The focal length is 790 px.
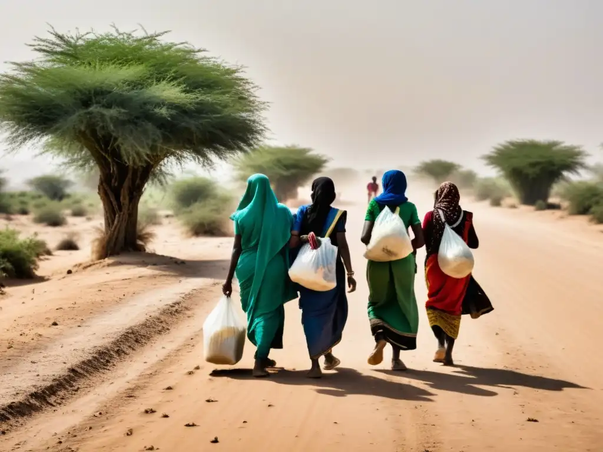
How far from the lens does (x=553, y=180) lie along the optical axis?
124 feet

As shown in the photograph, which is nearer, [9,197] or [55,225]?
[55,225]

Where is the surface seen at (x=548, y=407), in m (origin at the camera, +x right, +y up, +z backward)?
(2.07, -1.53, -6.68)

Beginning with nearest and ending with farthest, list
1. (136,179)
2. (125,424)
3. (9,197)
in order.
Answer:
1. (125,424)
2. (136,179)
3. (9,197)

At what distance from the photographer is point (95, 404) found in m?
6.96

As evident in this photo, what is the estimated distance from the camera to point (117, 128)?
16.3 metres

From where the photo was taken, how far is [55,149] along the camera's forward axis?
18000mm

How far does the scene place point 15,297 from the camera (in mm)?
13625

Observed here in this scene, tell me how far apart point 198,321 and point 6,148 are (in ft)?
27.9

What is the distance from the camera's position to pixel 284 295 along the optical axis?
24.7ft

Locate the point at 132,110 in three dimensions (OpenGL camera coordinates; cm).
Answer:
(-356, 242, -1673)

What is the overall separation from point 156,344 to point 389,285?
334 cm

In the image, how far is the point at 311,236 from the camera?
23.7 feet

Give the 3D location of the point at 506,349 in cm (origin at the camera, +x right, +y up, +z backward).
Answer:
(236, -142, -912)

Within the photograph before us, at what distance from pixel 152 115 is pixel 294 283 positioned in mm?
10388

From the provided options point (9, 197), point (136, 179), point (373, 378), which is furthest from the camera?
point (9, 197)

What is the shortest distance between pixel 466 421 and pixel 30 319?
624 cm

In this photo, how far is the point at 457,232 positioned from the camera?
809 cm

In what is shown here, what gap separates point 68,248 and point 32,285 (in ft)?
30.2

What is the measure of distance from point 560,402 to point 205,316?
19.3ft

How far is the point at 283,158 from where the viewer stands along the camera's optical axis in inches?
1837

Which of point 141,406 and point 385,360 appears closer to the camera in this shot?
point 141,406

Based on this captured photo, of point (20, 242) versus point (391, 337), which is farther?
point (20, 242)
